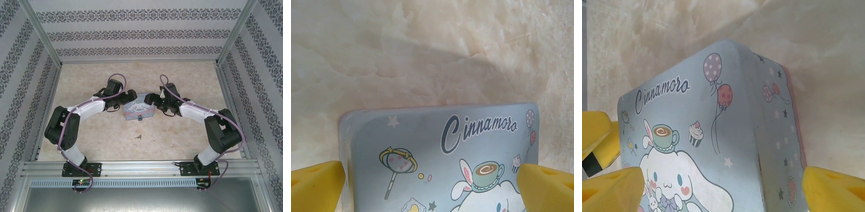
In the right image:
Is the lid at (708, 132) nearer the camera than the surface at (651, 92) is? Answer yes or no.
Yes.
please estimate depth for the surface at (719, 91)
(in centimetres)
10.5 centimetres.
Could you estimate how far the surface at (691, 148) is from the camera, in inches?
4.7 inches.
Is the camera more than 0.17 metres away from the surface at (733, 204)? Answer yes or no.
No.
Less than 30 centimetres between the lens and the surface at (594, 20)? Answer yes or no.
No.
